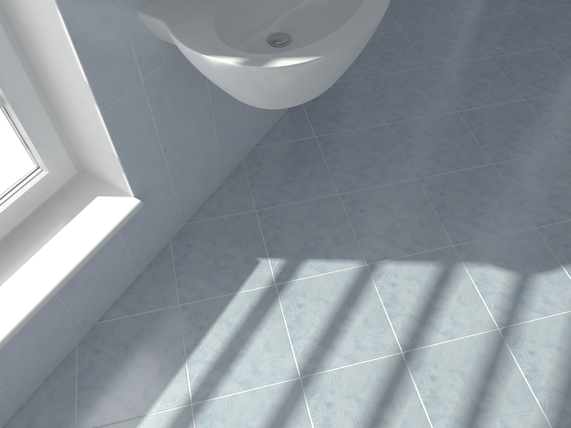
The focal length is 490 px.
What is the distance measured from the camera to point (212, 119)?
1.72 m

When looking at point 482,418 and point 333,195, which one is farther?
point 333,195

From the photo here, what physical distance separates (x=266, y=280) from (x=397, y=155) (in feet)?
2.63

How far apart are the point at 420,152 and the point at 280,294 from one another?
89cm

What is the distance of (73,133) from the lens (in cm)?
143

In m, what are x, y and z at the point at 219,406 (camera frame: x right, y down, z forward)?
(-0.20, 0.57, 1.46)

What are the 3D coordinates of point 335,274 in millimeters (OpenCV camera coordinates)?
(177, 212, 1732)

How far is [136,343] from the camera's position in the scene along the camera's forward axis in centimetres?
159

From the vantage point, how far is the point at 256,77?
1115 mm

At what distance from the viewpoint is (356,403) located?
1466 millimetres

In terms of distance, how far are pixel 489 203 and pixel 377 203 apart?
0.44m

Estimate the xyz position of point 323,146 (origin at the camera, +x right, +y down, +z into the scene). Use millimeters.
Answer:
(161, -287, 2110)

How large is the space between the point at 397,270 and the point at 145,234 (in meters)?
0.88

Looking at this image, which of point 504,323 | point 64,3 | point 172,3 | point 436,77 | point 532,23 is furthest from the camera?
point 532,23

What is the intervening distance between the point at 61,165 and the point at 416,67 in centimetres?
173

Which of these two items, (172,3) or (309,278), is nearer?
(172,3)

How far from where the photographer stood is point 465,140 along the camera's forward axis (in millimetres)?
2125

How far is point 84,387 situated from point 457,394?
44.3 inches

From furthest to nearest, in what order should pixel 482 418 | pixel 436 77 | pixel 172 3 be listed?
1. pixel 436 77
2. pixel 482 418
3. pixel 172 3

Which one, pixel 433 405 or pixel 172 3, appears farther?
pixel 433 405

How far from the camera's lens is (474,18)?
269 centimetres

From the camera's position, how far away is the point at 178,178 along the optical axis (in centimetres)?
169

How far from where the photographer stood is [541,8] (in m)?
2.75
